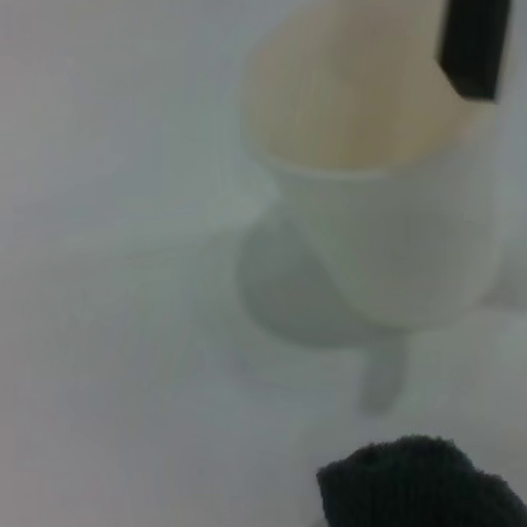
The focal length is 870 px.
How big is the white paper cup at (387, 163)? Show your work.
True size ≈ 10.0 cm
Edges: (319, 0), (452, 318)
Size in the image = √((452 − 319)² + (318 − 0)²) = 345 px
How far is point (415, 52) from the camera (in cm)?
23.7
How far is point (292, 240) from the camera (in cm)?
29.4
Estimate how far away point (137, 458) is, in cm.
26.1
